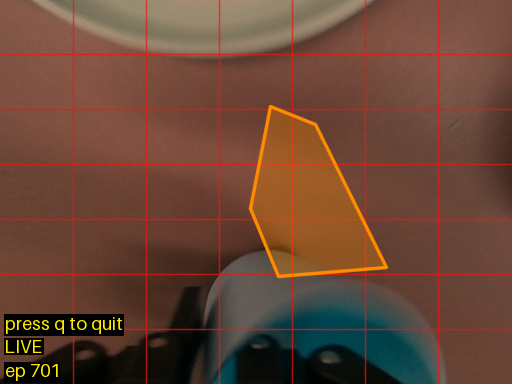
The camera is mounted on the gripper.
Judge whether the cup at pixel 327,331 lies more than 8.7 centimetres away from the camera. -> yep
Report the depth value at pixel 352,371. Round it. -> ~11 centimetres
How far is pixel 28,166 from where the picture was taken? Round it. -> ~18 centimetres
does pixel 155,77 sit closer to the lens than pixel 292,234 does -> yep
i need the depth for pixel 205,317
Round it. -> ~17 centimetres
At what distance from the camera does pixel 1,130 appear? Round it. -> ~17 centimetres
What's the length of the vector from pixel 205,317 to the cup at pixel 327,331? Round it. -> ~5 centimetres
